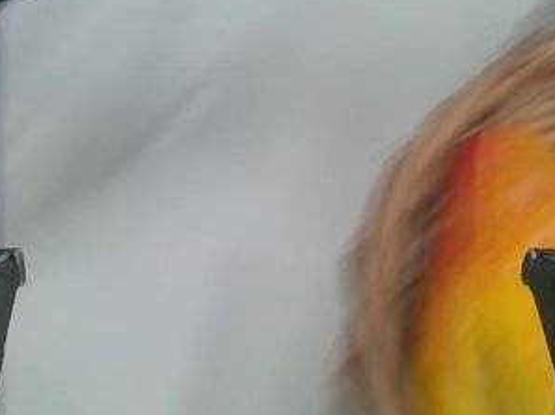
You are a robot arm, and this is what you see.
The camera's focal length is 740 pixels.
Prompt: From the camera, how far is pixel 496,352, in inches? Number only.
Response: 7

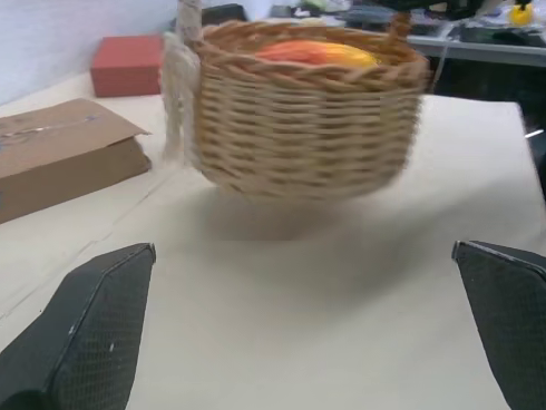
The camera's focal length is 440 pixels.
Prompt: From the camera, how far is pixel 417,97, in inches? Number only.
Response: 13

